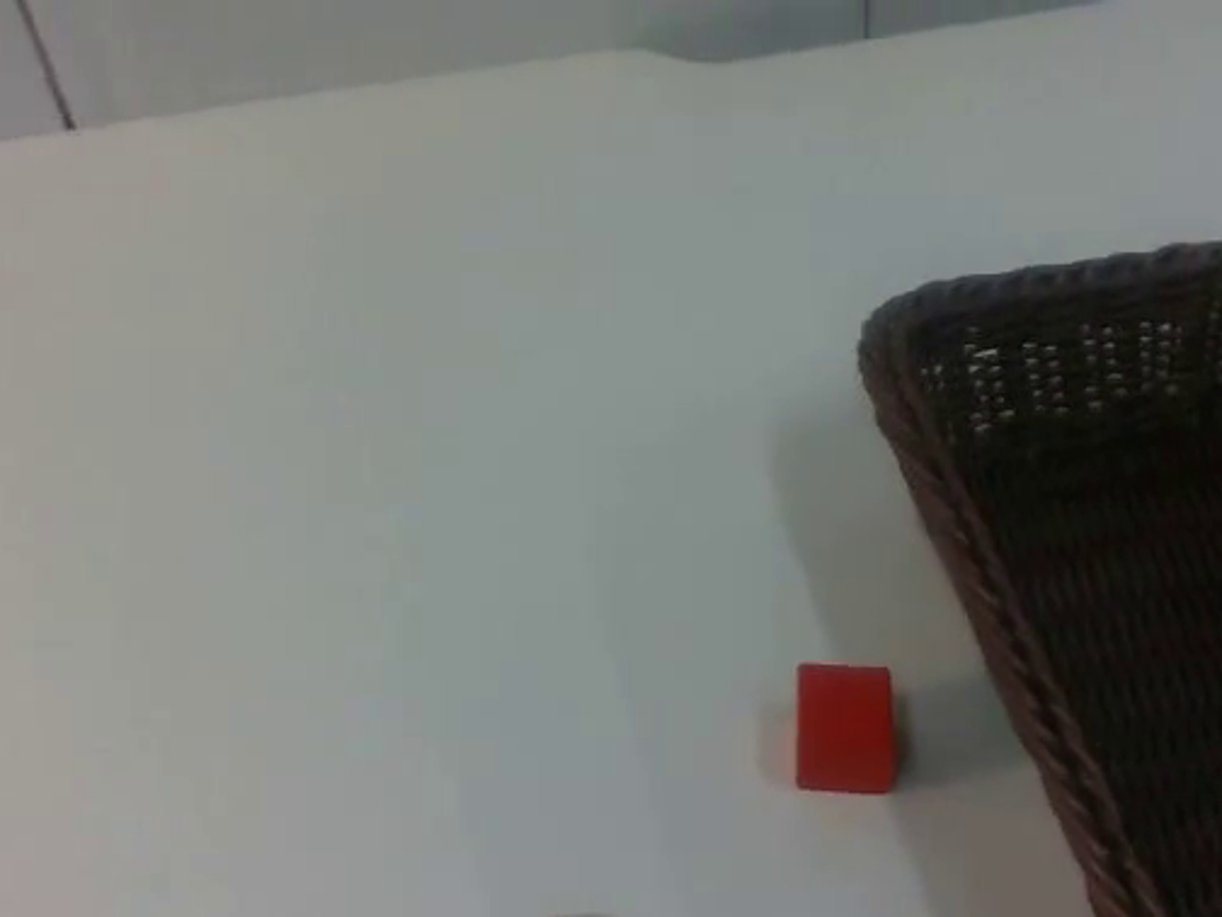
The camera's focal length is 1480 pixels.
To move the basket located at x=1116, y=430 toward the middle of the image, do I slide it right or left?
left
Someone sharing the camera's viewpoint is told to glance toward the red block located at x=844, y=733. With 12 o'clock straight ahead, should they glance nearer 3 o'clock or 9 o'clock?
3 o'clock
